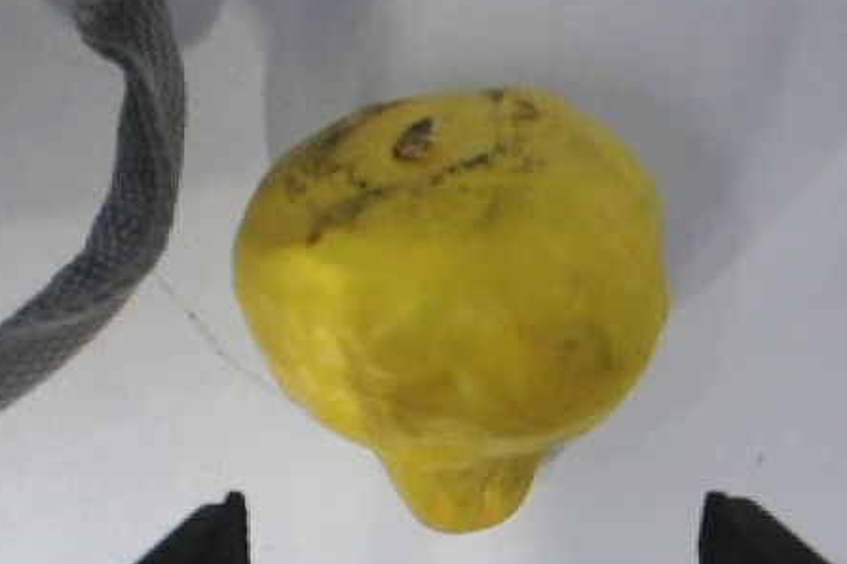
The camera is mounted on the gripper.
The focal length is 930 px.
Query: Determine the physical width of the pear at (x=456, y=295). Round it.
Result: roughly 7cm
